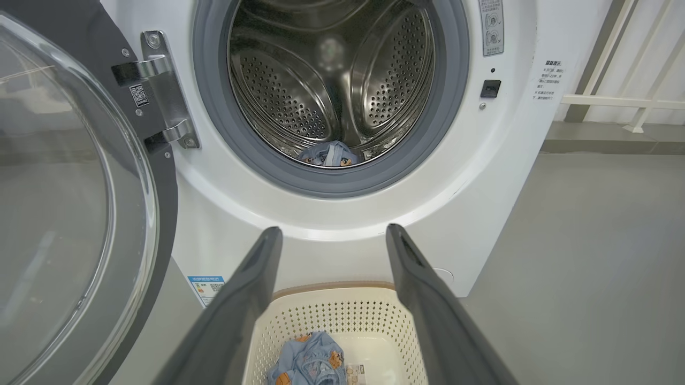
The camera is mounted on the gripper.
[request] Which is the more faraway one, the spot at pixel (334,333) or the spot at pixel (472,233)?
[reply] In terms of distance to the camera, between the spot at pixel (334,333) and the spot at pixel (472,233) the larger belongs to the spot at pixel (334,333).
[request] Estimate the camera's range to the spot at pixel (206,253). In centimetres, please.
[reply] The camera is separated from the spot at pixel (206,253) by 42.5 cm.
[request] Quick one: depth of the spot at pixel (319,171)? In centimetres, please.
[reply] The depth of the spot at pixel (319,171) is 40.3 cm.
